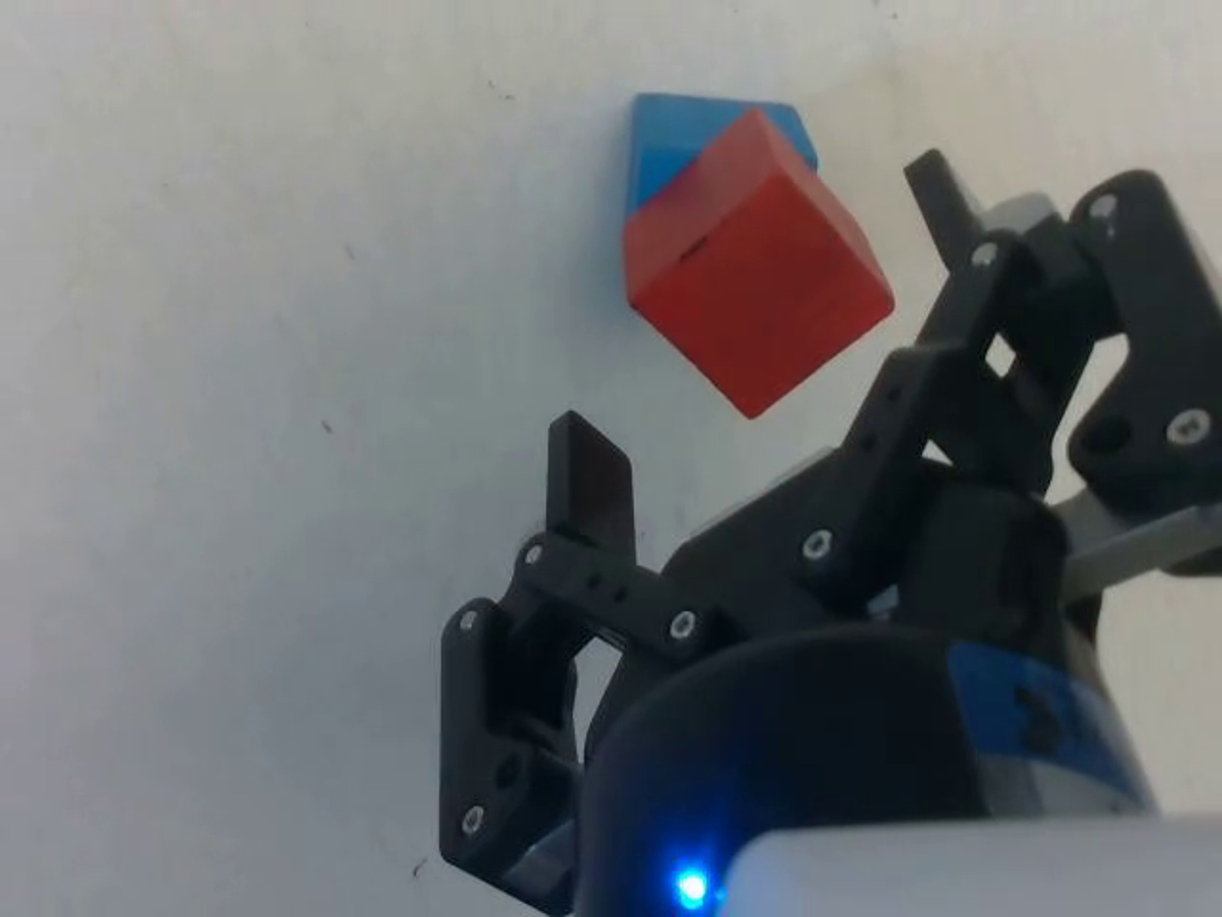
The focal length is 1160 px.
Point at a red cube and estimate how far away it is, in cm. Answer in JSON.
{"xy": [753, 268], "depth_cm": 28.2}
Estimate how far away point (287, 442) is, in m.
0.428
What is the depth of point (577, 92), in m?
0.357
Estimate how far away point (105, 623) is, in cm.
47.6
